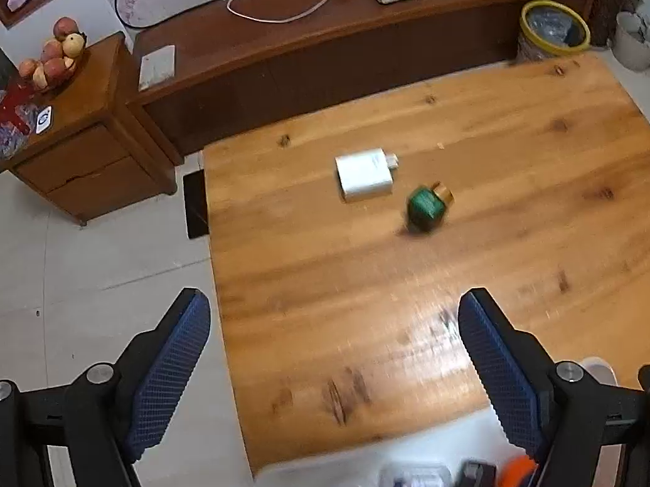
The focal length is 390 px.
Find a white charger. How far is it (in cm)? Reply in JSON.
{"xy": [366, 173], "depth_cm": 42.4}
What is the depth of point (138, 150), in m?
1.070
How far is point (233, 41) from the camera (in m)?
1.084
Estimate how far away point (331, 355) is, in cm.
36.0
